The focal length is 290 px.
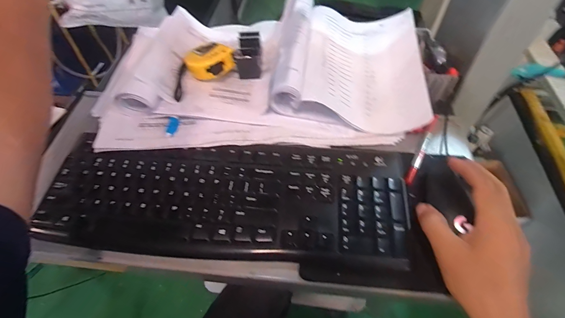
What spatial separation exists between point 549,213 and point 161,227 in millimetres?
1305

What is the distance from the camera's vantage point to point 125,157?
0.38m

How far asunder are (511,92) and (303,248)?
4.569 feet

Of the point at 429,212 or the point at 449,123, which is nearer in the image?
the point at 429,212

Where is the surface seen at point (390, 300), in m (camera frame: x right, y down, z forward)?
(0.454, 0.600, 1.208)

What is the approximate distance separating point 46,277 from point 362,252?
1.55m

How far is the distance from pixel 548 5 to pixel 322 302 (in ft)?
3.79

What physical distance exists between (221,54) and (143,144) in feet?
0.57

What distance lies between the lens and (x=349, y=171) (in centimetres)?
35.8

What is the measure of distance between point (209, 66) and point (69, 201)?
10.03 inches

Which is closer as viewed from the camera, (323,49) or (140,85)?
(140,85)

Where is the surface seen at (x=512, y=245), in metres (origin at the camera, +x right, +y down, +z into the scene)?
(0.205, 0.077, 0.255)

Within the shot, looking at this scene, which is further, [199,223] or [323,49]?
[323,49]

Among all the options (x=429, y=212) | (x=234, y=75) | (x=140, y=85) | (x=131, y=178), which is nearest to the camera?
(x=429, y=212)

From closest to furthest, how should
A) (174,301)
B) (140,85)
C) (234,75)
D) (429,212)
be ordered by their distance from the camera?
(429,212)
(140,85)
(234,75)
(174,301)

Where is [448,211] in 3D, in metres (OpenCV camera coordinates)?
(0.186, 0.059, 0.321)

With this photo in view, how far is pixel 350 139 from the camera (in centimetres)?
40.4

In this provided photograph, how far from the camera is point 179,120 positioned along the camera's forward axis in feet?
1.34

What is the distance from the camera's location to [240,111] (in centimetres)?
41.1

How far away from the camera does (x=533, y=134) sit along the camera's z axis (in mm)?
1057

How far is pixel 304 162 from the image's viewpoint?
367 millimetres

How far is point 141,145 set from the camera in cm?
38.7

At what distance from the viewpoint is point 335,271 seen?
1.029 ft
